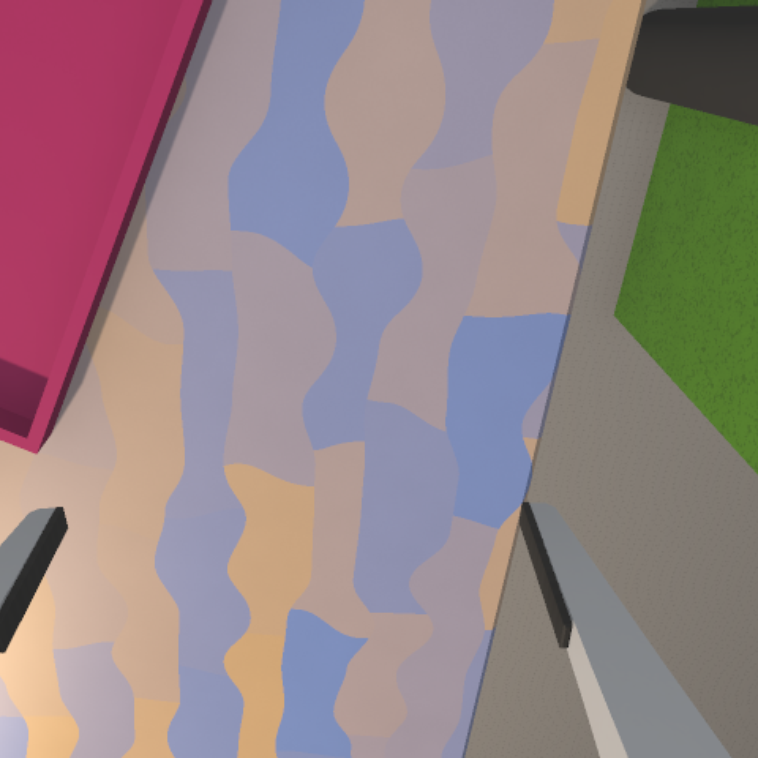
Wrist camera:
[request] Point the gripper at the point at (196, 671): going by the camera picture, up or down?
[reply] Should be down.
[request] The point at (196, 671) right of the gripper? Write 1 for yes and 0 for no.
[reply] 0
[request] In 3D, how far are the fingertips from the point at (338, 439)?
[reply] Approximately 11.4cm.
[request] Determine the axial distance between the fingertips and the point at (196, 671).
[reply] 9.7cm more.
